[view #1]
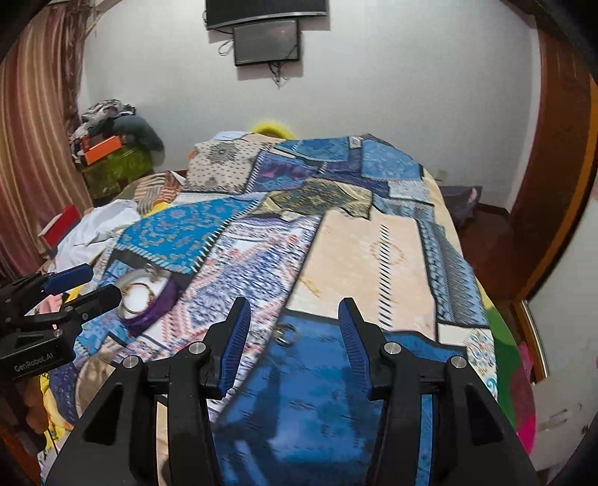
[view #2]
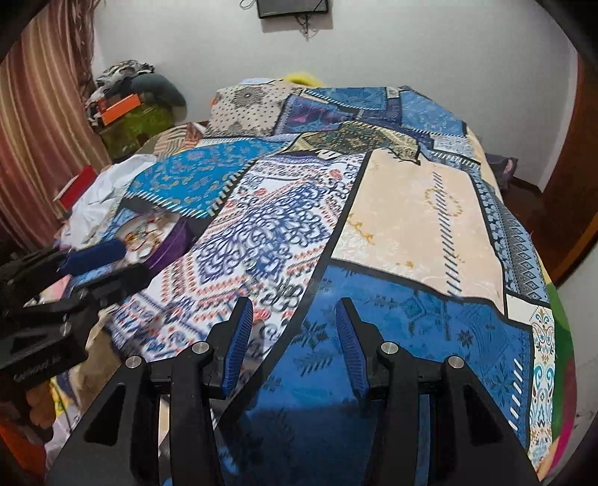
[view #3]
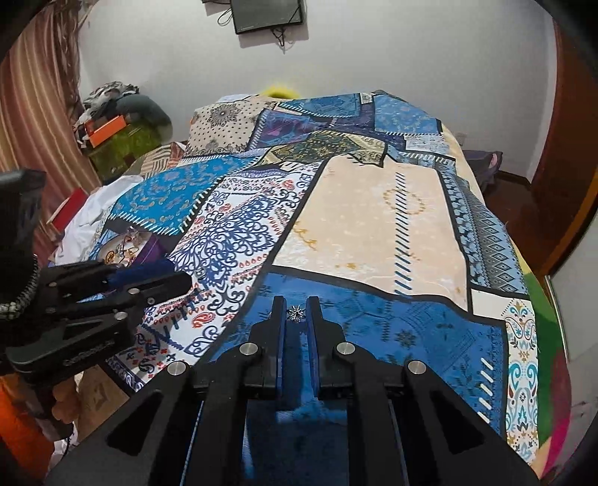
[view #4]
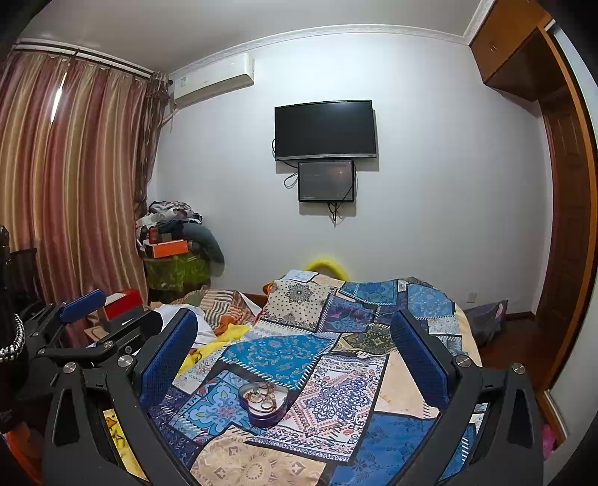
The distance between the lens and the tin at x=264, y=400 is 369 millimetres.
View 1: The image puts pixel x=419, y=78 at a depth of 983 millimetres.
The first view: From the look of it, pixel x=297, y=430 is 115 millimetres from the camera.
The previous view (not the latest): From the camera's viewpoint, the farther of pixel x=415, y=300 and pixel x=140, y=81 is pixel x=140, y=81.
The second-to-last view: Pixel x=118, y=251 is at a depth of 246 millimetres.
